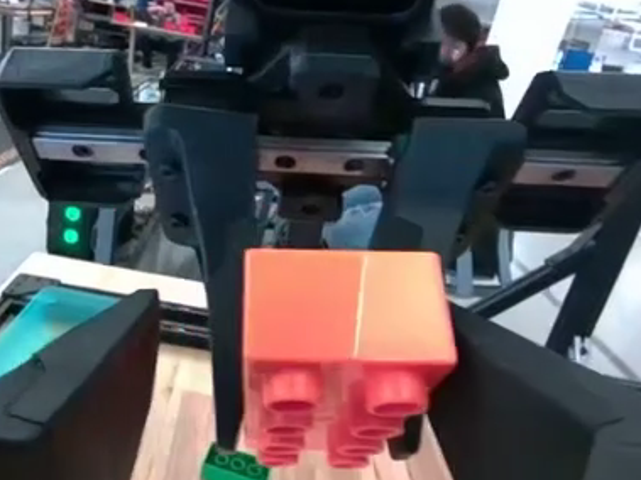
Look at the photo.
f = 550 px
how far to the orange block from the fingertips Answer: 2.5 cm in a straight line.
